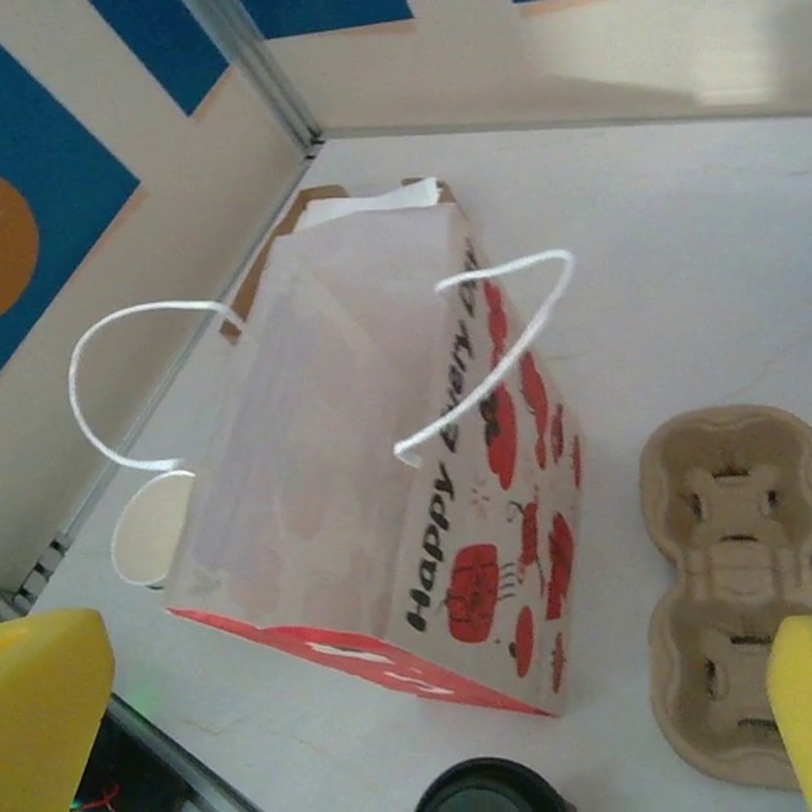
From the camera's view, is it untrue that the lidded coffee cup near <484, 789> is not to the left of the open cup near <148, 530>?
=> no
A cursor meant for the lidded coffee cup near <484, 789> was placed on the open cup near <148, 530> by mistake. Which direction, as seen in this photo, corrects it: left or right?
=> right
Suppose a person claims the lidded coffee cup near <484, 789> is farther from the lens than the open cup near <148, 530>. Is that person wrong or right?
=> wrong
